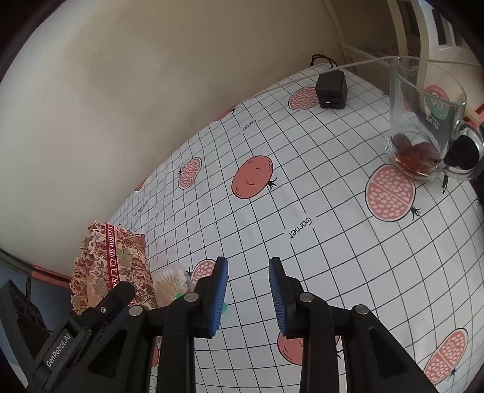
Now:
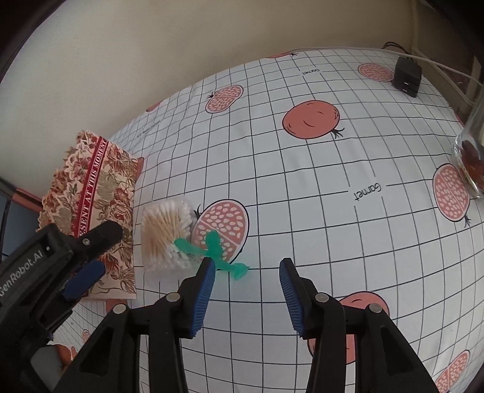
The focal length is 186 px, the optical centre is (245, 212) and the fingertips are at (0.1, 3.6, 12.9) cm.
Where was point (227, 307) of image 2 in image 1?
[221, 333]
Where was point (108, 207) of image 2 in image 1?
[130, 272]
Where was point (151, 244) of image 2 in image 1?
[163, 300]
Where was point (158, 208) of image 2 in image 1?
[162, 275]
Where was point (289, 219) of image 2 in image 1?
[246, 265]
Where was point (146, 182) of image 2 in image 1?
[151, 254]
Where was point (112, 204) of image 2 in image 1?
[132, 270]
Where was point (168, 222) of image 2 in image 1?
[171, 284]
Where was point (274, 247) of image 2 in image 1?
[240, 286]
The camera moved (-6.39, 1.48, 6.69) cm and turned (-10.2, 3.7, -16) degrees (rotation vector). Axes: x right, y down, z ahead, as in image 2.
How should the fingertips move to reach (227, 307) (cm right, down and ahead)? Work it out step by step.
Same point in image 1: (221, 333)
Lens distortion: too large to triangulate
Depth by eye ≈ 15.3 cm
Right of the camera ≈ -1.6 cm
Down from the camera ≈ 8.6 cm
Offset = (right, down, depth) − fingertips = (-1.6, 8.6, 15.3) − (0.1, 3.6, 12.9) = (-1.7, 5.0, 2.4) cm
Between the fingers? no
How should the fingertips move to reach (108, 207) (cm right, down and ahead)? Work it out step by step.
Same point in image 1: (130, 272)
Lens distortion: too large to triangulate
Depth by eye ≈ 19.4 cm
Right of the camera ≈ -17.7 cm
Down from the camera ≈ -0.7 cm
Offset = (right, down, depth) − fingertips = (-17.7, -0.7, 19.4) − (0.1, 3.6, 12.9) = (-17.8, -4.3, 6.5) cm
Between the fingers? no
